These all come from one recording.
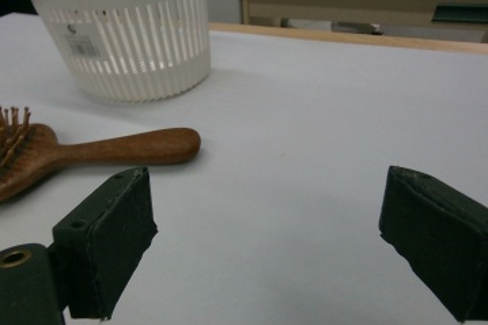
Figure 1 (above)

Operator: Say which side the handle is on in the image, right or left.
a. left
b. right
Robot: a
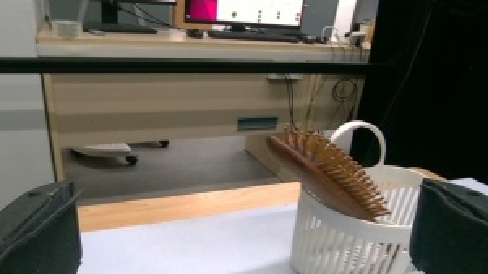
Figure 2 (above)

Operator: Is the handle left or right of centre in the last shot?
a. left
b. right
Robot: b
